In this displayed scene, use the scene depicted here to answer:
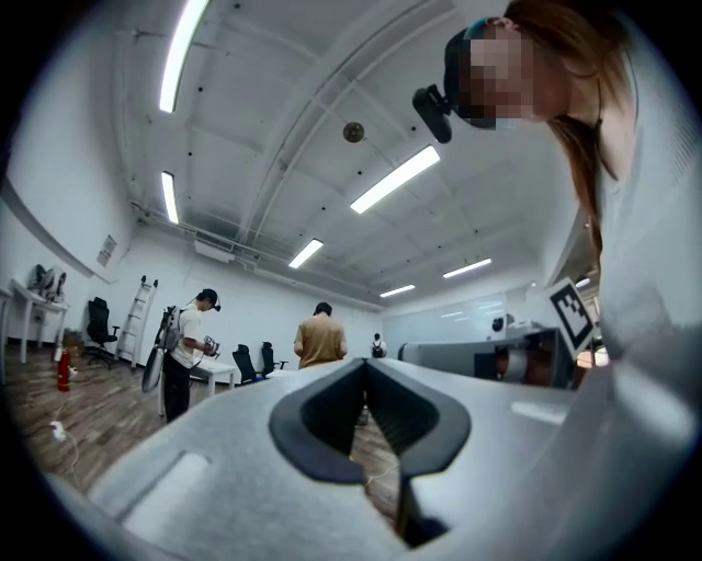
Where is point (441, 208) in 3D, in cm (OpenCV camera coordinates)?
(159.0, -129.7, 269.6)

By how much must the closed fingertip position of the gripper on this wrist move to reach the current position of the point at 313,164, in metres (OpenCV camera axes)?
(-0.581, -1.638, 1.874)

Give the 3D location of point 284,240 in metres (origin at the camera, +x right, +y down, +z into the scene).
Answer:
(-1.585, -0.881, 3.530)

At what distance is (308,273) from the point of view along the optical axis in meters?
4.072

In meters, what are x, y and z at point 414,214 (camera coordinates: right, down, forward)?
(1.133, -1.245, 2.937)

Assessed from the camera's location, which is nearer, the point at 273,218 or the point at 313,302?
the point at 273,218

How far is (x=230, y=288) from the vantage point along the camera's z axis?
119.20 inches

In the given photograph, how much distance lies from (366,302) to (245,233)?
3.725 metres

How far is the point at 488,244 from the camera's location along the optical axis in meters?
3.446

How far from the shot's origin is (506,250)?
136.64 inches

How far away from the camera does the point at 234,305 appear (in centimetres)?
299.0

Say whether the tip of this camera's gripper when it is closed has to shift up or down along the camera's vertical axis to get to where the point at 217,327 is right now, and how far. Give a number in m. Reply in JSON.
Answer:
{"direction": "down", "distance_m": 0.897}

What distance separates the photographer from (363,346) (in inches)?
192.43

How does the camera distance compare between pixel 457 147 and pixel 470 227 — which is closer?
pixel 457 147

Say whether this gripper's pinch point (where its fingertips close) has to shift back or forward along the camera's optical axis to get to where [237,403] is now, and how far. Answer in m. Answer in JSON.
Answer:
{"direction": "back", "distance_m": 0.052}

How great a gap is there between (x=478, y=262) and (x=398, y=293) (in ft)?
9.534

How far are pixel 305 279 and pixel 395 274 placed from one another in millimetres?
2538

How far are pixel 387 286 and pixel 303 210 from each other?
3787 mm

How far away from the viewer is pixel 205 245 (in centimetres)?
247.0

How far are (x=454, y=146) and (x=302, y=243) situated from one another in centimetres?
339.0

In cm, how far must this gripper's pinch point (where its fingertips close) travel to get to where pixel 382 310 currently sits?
586.1

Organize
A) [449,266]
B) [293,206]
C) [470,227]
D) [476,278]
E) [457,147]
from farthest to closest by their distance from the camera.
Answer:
[449,266] → [476,278] → [470,227] → [293,206] → [457,147]

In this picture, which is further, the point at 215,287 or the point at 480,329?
the point at 480,329

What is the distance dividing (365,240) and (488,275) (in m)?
3.409

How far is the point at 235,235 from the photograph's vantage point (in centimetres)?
308.2

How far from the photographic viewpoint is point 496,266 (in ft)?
11.817

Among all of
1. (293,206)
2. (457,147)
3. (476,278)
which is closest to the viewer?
(457,147)
